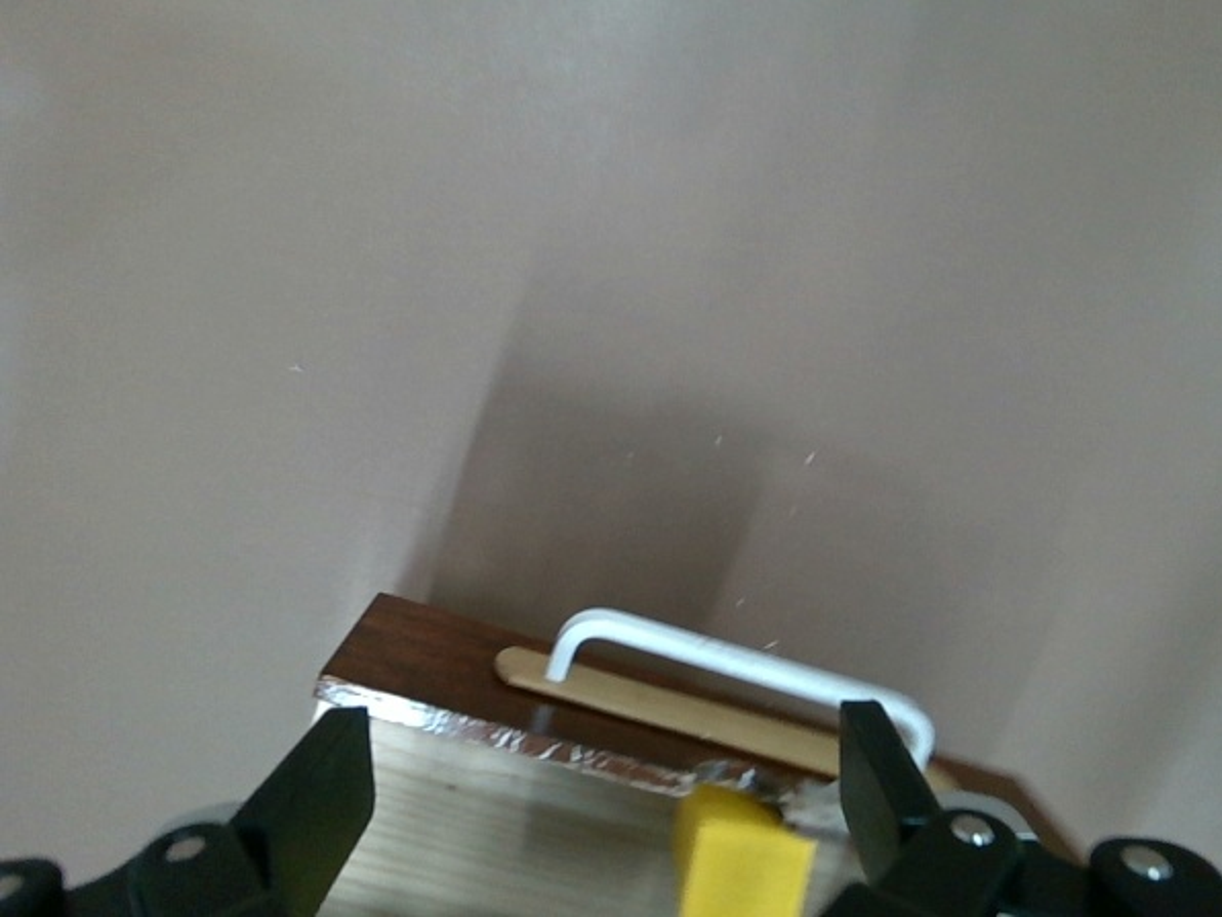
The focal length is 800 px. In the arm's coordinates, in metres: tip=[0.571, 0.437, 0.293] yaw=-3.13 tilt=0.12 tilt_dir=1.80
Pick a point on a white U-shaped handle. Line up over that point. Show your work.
White U-shaped handle: at (771, 671)
Going straight down, the gripper lands at: (623, 412)
Error right in the image ~ 0.061 m
Error up in the image ~ -0.079 m
Image right, in the arm's axes = (cos(yaw), sin(yaw)) = (cos(-3.13), sin(-3.13)) = (-1.000, -0.012)
Image up, in the arm's axes = (-sin(yaw), cos(yaw)) = (0.012, -1.000)
Move = error right * image right + error up * image up = 0.061 * (-1.000, -0.012) + (-0.079) * (0.012, -1.000) = (-0.062, 0.078) m
New position = tip + move = (0.571, 0.437) + (-0.062, 0.078) = (0.509, 0.515) m
Length of the move = sqrt((-0.062)**2 + 0.078**2) = 0.100 m
Lined up already (within 0.02 m)? 0.100 >= 0.02, so no
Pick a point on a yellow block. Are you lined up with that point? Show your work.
Yellow block: at (745, 866)
Going straight down, the gripper lands at: (623, 412)
Error right in the image ~ 0.045 m
Error up in the image ~ -0.136 m
Image right, in the arm's axes = (cos(yaw), sin(yaw)) = (cos(-3.13), sin(-3.13)) = (-1.000, -0.012)
Image up, in the arm's axes = (-sin(yaw), cos(yaw)) = (0.012, -1.000)
Move = error right * image right + error up * image up = 0.045 * (-1.000, -0.012) + (-0.136) * (0.012, -1.000) = (-0.047, 0.135) m
New position = tip + move = (0.571, 0.437) + (-0.047, 0.135) = (0.524, 0.572) m
Length of the move = sqrt((-0.047)**2 + 0.135**2) = 0.143 m
Lined up (within 0.02 m)? 0.143 >= 0.02, so no
